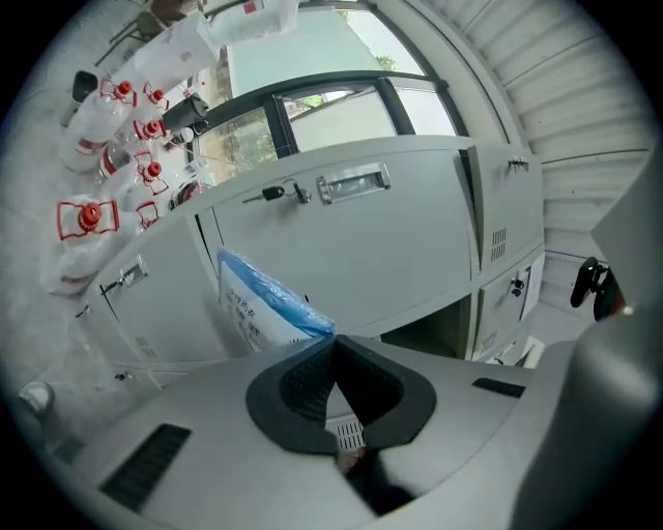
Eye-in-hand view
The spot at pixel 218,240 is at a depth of 0.20 meters.
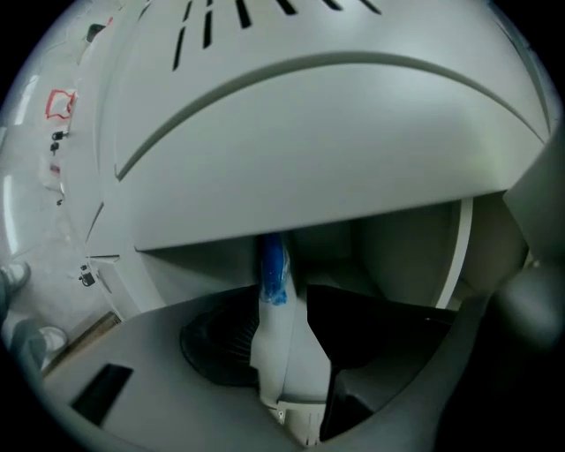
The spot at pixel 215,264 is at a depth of 0.09 meters.
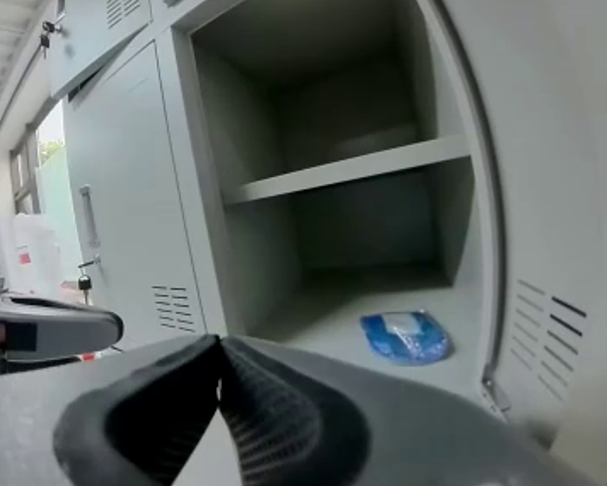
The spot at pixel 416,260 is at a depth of 0.61 meters.
